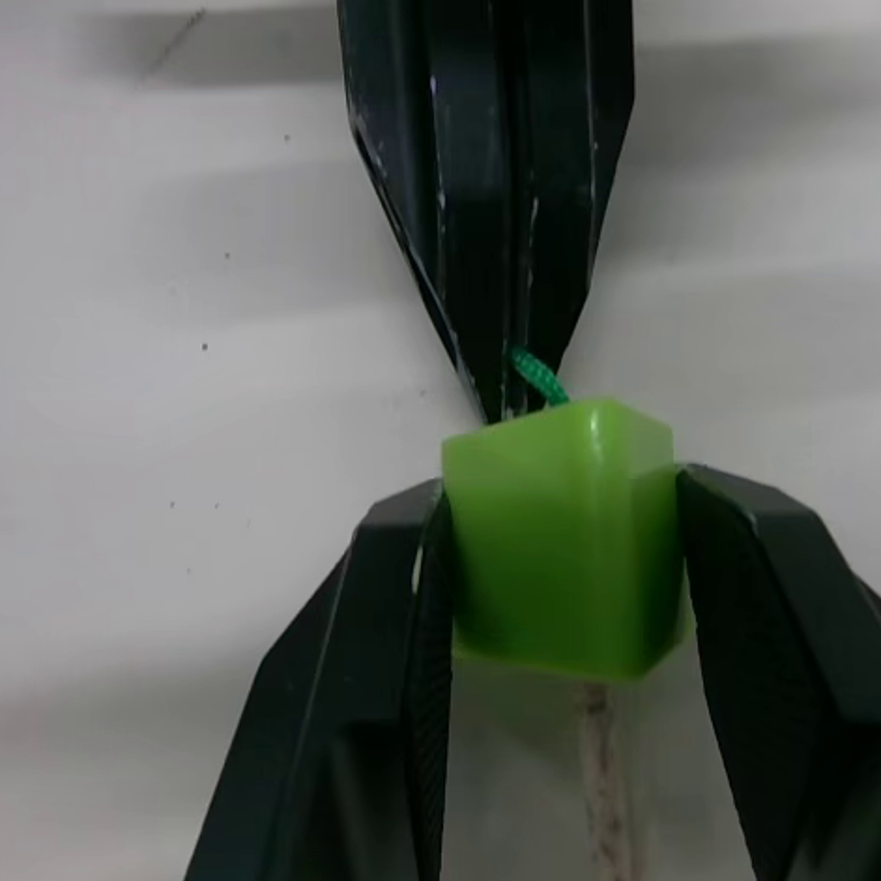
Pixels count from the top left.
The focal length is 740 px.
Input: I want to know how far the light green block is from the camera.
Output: 3.2 inches.
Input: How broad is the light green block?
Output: 1.1 inches.
